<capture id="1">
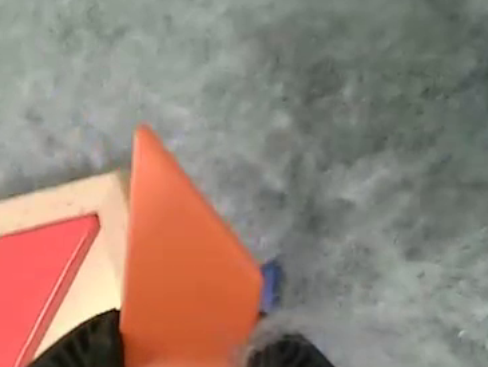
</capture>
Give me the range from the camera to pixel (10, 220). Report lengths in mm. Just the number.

185

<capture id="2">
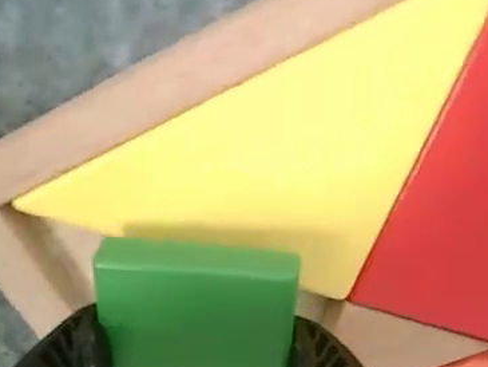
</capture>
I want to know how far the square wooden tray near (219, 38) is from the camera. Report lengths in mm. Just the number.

113

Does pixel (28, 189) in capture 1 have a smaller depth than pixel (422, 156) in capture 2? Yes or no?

no

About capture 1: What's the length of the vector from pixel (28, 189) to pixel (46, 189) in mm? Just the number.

7

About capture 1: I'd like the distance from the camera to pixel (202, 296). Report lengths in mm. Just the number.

117

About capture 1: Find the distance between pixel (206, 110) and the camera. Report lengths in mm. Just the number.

178

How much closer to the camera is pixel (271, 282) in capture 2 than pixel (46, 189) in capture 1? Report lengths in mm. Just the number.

84

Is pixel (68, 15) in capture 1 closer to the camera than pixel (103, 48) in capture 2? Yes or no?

no

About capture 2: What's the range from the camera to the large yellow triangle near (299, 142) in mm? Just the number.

118

